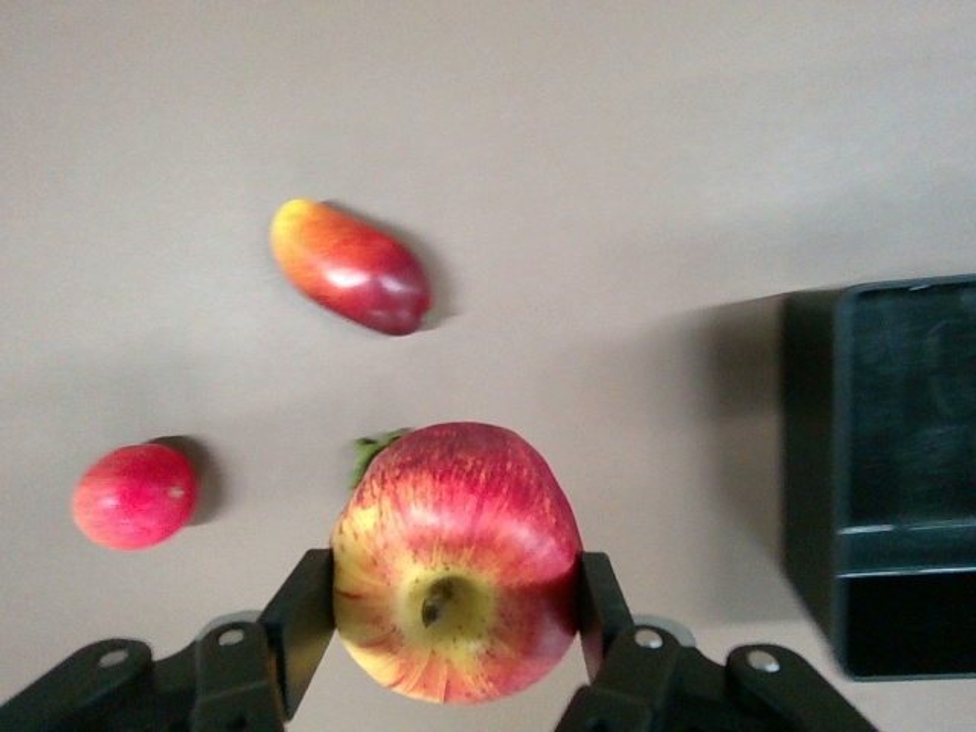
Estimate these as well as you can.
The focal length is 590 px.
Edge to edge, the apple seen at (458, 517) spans 6.2 centimeters.
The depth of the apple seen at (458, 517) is 14.4 centimeters.
